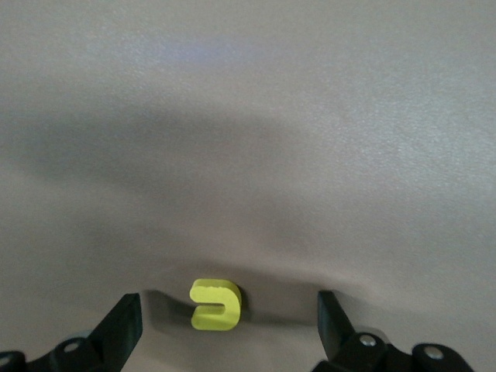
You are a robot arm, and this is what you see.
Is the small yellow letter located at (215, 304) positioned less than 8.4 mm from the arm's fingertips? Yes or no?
No.
